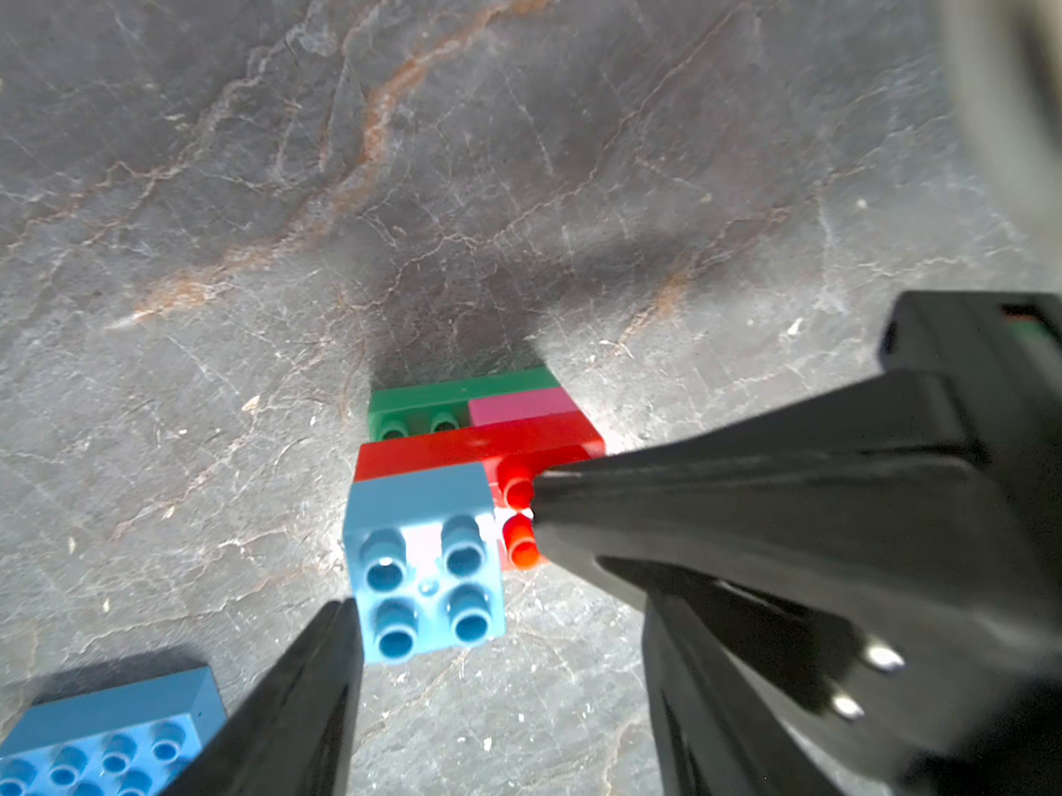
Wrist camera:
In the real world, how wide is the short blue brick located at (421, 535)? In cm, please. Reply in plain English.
Approximately 3.1cm.
